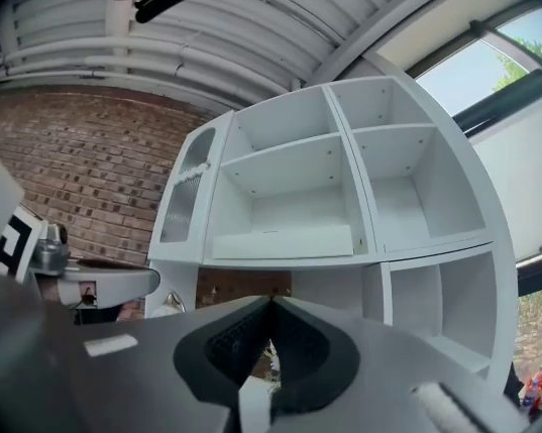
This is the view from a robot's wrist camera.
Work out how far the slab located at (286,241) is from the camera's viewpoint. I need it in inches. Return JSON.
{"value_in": 11.8}

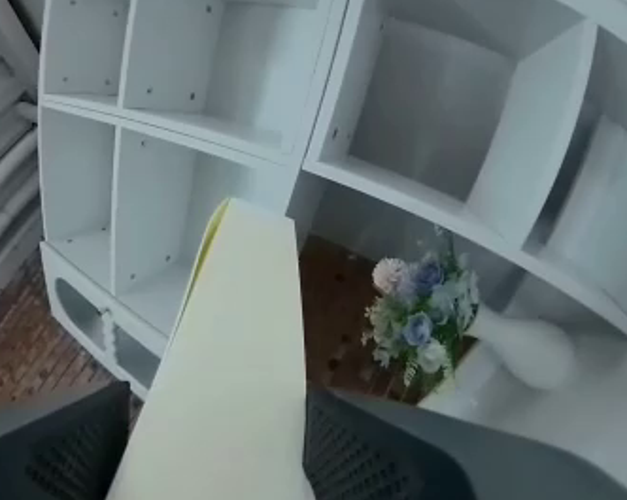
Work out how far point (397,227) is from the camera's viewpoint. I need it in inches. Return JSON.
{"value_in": 39.5}

